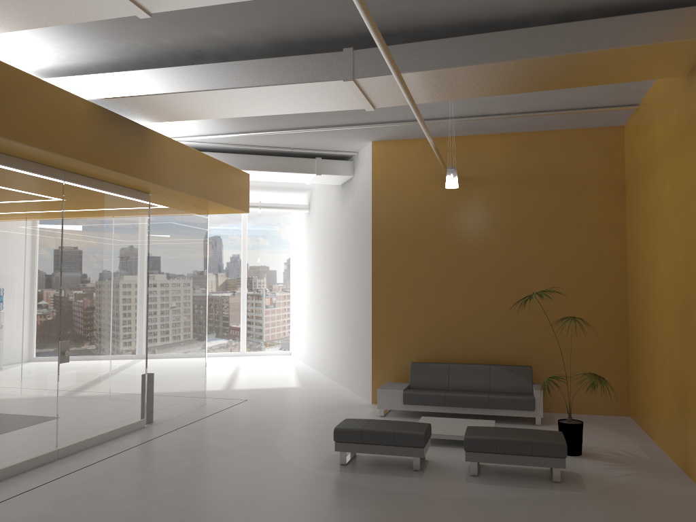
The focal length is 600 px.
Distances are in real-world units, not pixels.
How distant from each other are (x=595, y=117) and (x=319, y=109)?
4.48 metres

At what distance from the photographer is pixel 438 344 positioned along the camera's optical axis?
393 inches

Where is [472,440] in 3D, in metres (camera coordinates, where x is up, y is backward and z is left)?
(-1.85, -6.19, -1.27)

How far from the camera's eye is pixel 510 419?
9016 mm

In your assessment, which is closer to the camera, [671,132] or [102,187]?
[671,132]

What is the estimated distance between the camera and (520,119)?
9.13 metres

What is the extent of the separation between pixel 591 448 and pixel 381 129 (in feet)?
18.2

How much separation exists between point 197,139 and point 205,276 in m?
2.37

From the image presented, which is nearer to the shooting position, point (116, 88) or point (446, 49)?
point (446, 49)

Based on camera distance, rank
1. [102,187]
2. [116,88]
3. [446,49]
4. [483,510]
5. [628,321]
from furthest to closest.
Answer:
[628,321]
[102,187]
[116,88]
[446,49]
[483,510]

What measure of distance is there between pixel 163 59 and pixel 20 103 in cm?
168

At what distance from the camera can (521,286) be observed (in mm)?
9691

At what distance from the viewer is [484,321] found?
9.81m

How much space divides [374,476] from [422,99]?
13.4 feet

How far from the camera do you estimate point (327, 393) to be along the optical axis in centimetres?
1120

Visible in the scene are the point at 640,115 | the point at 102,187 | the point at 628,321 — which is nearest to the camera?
the point at 102,187

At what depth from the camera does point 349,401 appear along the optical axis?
1044 centimetres

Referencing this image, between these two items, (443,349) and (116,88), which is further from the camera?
(443,349)

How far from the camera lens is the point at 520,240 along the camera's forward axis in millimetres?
9727

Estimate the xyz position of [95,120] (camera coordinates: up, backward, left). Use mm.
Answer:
(1565, -6721, 2816)

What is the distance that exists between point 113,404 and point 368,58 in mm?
5344

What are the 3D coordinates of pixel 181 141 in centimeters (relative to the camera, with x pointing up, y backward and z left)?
(208, -1046, 289)

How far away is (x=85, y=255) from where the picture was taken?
7279 mm
